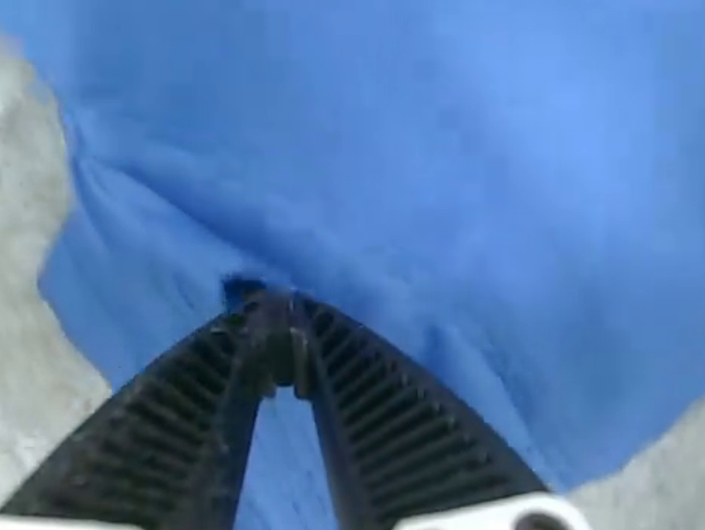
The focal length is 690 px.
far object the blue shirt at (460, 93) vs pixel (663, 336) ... pixel (663, 336)
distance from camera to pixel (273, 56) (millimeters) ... 133
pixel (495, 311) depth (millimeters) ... 156
